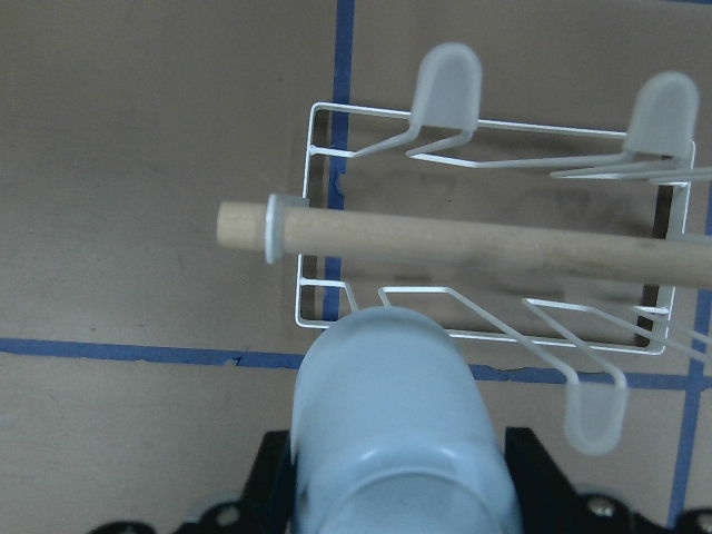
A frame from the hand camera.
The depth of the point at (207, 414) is 32.4 cm.
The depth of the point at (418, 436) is 12.2 cm.
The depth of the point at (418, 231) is 14.2 cm.
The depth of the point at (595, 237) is 14.7 cm.
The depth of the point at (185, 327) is 31.7 cm.
